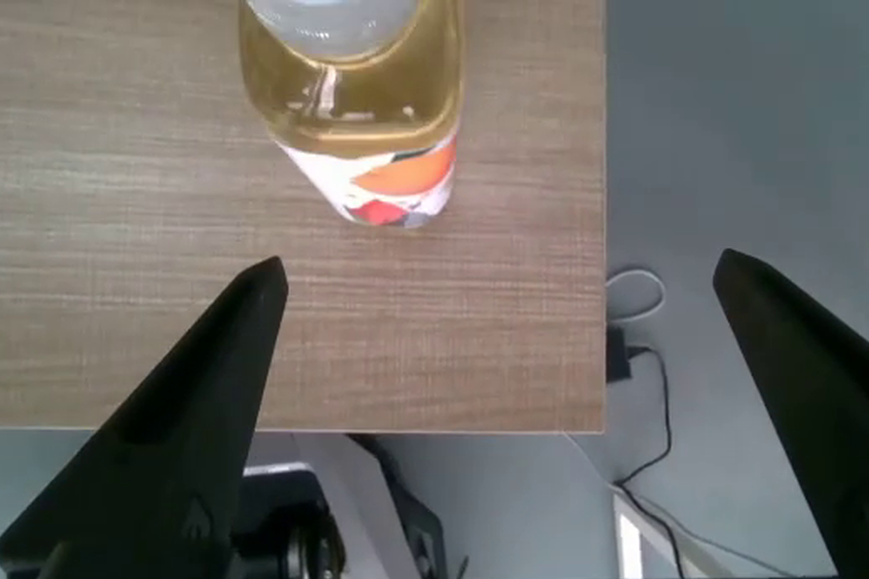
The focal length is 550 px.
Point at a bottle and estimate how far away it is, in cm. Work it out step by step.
Position in the image: (353, 101)
Endpoints: (260, 113), (458, 113)
Size in pixels = 458 - 260 = 198 px
True size ≈ 5.5 cm
Distance from the camera = focal length * true size / size in pixels = 550 * 5.5 / 198 = 15.3 cm
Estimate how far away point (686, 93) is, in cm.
109.7
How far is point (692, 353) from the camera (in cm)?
104.6
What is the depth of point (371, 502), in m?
0.775
